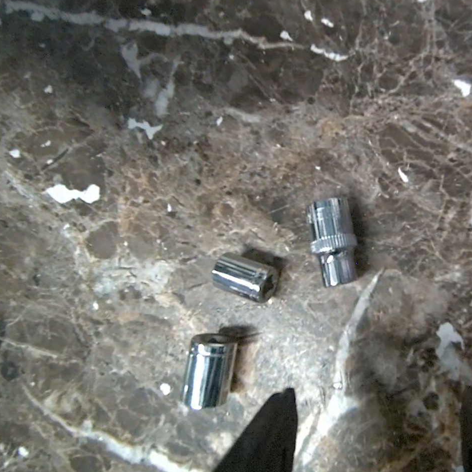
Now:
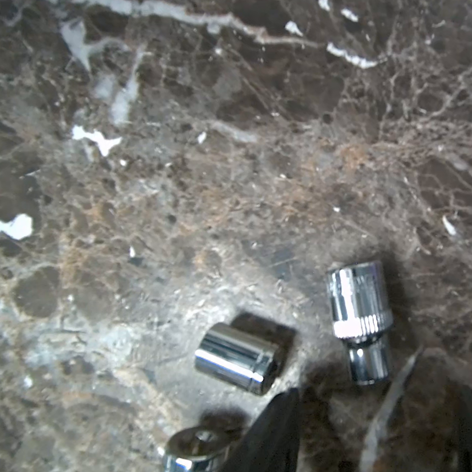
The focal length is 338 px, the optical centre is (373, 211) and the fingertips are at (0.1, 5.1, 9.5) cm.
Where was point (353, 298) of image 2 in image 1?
[325, 222]
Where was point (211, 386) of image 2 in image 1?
[226, 304]
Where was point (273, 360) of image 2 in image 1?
[268, 277]
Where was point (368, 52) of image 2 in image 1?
[341, 49]
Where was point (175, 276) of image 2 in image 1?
[200, 224]
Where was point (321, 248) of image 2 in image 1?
[306, 197]
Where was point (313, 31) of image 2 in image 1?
[300, 36]
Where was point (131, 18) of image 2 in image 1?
[169, 38]
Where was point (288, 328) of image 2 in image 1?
[282, 259]
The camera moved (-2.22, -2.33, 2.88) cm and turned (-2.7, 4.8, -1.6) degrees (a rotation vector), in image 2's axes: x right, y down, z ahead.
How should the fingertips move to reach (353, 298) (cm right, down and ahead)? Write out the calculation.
Same point in image 1: (325, 222)
Lens distortion: small
With the camera's turn undone = (325, 222) rotated by (2.7, -4.8, 1.6) degrees = (296, 204)
Shift in y = 204 - 298 = -94 px
Pixels from centre = 204 - 211 = -7 px
Depth = (focal length * move down - pixels from centre * move ahead) / shift = (338 * (-2.33) - (-7) * 2.88) / (-94) = (-787.54 - (-20.16)) / (-94) = -767.38 / (-94) = 8.2 cm
Right of the camera = (x - centre x) * depth / focal length = (353 - 373) * 8.2 / 338 = -0.5 cm
Down from the camera = (y - centre y) * depth / focal length = (298 - 211) * 8.2 / 338 = 2.1 cm
From the fingertips = (right, down, depth) - fingertips = (-0.5, 2.1, 8.2) - (0.1, 5.1, 9.5) = (-0.6, -3.0, -1.3) cm
Between the fingers? no
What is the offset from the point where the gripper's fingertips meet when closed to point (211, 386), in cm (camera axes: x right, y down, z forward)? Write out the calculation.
Same point in image 1: (226, 304)
Lens distortion: small
With the camera's turn undone = (226, 304) rotated by (2.7, -4.8, 1.6) degrees = (191, 286)
Shift in y = 286 - 386 = -100 px
Pixels from centre = 286 - 211 = 75 px
Depth = (focal length * move down - pixels from centre * move ahead) / shift = (338 * (-2.33) - 75 * 2.88) / (-100) = (-787.54 - 216) / (-100) = -1003.54 / (-100) = 10.0 cm
Right of the camera: about -4.8 cm
Down from the camera: about 4.8 cm
From the fingertips = (right, down, depth) - fingertips = (-4.8, 4.8, 10.0) - (0.1, 5.1, 9.5) = (-4.9, -0.3, 0.5) cm
Between the fingers? maybe
